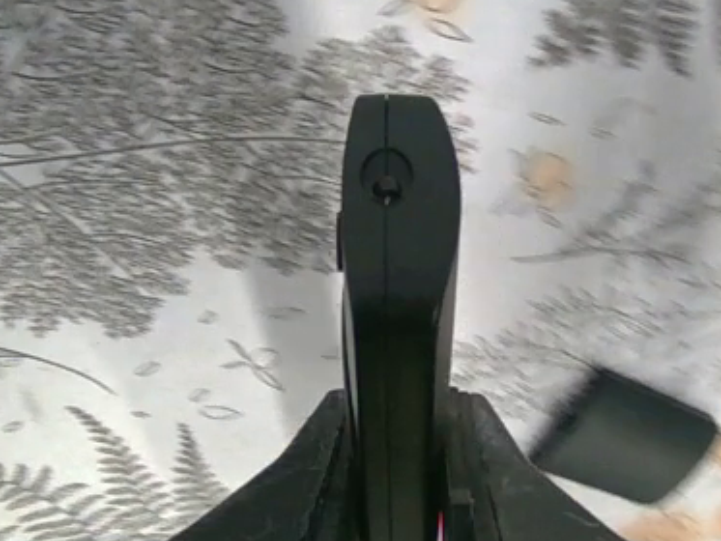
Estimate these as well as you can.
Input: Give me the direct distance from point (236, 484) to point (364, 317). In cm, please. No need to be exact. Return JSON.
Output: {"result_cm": 16}
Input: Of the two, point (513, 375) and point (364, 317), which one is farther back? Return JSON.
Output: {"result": "point (513, 375)"}
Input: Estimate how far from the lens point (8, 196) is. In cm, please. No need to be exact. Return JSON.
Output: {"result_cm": 19}
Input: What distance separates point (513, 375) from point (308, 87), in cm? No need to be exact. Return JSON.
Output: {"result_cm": 10}
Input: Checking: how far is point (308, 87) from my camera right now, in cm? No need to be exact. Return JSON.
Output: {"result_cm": 18}
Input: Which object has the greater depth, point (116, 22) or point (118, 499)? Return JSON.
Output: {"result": "point (118, 499)"}
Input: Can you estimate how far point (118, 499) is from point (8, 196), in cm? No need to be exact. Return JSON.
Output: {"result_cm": 9}
